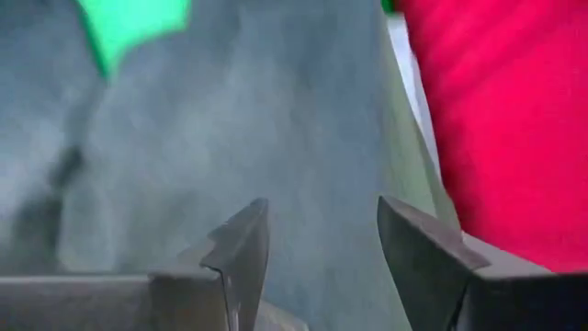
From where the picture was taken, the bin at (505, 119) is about 225 mm away.
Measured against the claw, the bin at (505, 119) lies right.
